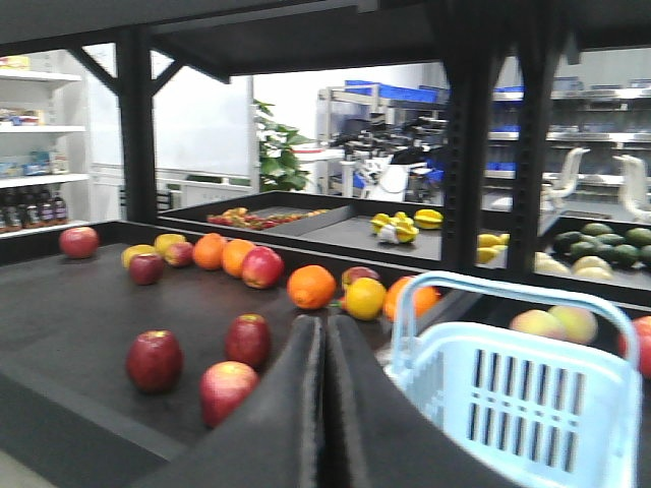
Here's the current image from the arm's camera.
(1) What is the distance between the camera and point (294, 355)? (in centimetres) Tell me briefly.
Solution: The photo places point (294, 355) at a depth of 9.6 cm.
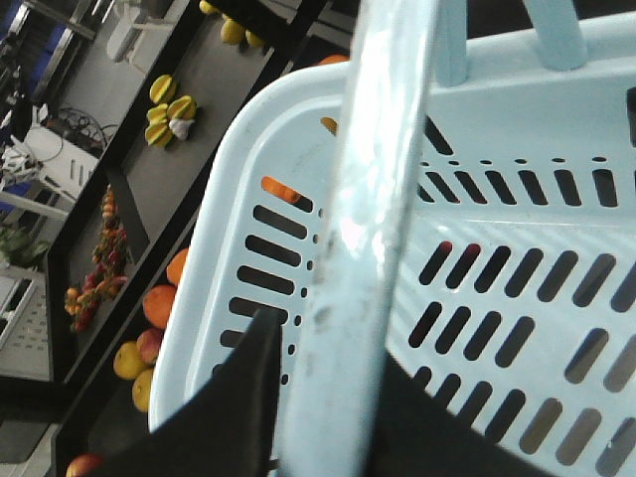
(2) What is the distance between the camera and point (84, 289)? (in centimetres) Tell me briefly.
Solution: The photo places point (84, 289) at a depth of 149.9 cm.
